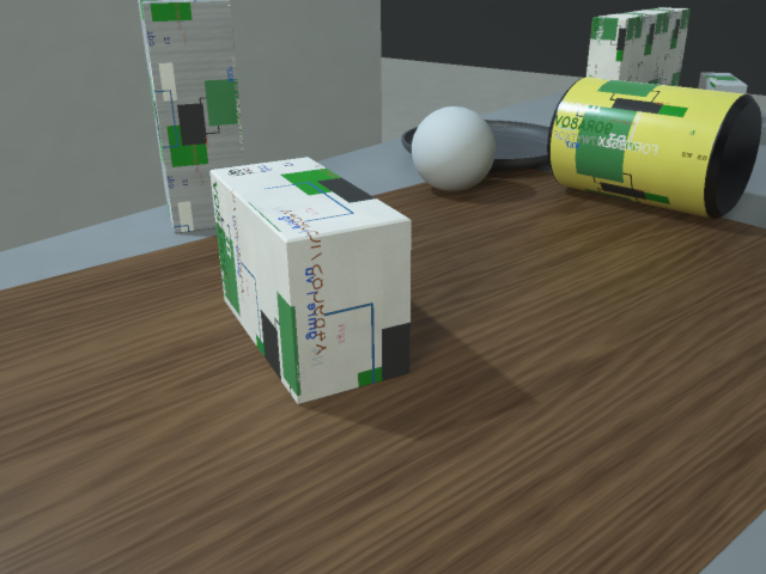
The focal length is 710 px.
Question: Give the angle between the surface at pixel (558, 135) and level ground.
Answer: approximately 82°

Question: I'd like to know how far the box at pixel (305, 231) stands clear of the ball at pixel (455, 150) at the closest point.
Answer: approximately 0.146 m

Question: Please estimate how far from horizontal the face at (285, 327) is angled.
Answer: approximately 90°

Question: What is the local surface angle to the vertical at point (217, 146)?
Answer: approximately 0°

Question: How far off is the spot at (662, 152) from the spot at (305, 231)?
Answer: approximately 0.264 m

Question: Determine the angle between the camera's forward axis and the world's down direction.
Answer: approximately 65°

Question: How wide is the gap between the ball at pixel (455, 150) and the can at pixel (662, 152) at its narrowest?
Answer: approximately 0.034 m

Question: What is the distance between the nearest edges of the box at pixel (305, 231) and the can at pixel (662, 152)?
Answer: approximately 0.197 m

